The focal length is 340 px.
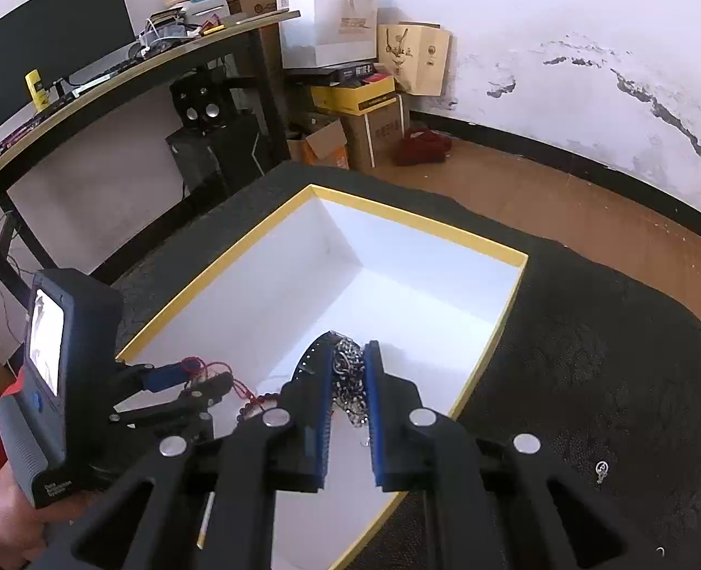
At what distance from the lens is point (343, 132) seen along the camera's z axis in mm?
1208

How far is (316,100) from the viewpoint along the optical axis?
128.6 centimetres

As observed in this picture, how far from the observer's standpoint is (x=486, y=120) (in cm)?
135.2

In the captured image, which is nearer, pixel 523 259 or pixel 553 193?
pixel 523 259

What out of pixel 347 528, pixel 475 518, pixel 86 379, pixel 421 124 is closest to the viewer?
pixel 475 518

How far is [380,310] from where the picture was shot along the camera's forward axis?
0.362 m

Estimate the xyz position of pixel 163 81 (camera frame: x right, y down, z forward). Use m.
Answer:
(-0.446, -0.477, 0.594)

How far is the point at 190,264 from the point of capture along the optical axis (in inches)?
18.43

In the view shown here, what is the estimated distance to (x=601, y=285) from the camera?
0.333 meters

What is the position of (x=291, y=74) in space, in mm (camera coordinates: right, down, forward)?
(-229, -809, 1093)

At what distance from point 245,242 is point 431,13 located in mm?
1490

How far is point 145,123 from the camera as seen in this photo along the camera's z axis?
99.2 cm

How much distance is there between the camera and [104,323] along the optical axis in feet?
0.385

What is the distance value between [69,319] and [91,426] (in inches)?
2.28

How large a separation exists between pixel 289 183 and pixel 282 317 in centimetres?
29.9

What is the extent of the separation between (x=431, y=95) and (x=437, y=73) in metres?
0.113

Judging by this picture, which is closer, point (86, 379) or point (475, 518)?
point (475, 518)

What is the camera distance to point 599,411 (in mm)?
242

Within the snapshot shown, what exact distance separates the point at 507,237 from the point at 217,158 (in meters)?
0.931

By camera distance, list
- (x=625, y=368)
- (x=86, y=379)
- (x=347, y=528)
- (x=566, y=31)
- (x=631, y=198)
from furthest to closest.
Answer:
(x=631, y=198) → (x=566, y=31) → (x=625, y=368) → (x=347, y=528) → (x=86, y=379)

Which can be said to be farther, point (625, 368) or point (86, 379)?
point (625, 368)

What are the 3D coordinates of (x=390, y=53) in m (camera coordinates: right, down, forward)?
(0.185, -1.064, 1.271)

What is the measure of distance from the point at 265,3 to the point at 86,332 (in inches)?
57.11
